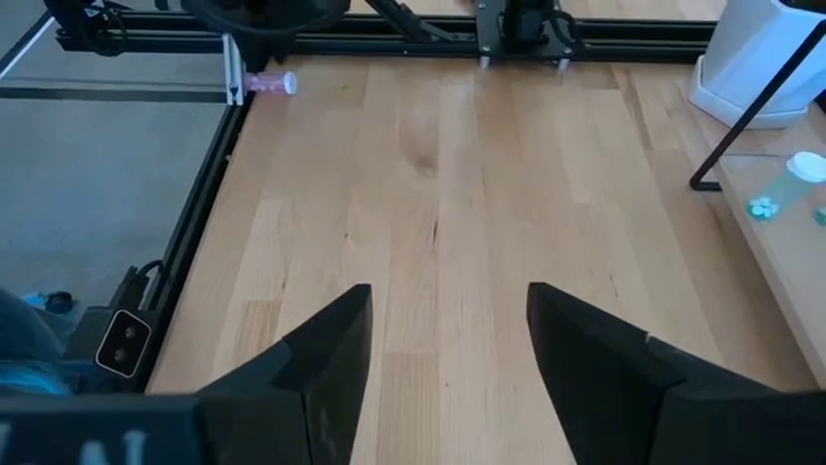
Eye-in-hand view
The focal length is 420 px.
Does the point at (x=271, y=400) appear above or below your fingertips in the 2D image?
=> The point at (x=271, y=400) appears below the fingertips in the 2D image.
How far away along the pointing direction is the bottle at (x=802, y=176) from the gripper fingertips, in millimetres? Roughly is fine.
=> Roughly 221 millimeters ahead of the tips.
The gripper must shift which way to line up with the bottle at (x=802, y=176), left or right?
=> Easy: right.
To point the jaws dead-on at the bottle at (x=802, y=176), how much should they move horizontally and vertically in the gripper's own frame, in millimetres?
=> You'd move 293 millimeters right and 21 millimeters down.
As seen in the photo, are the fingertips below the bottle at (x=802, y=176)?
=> Yes.
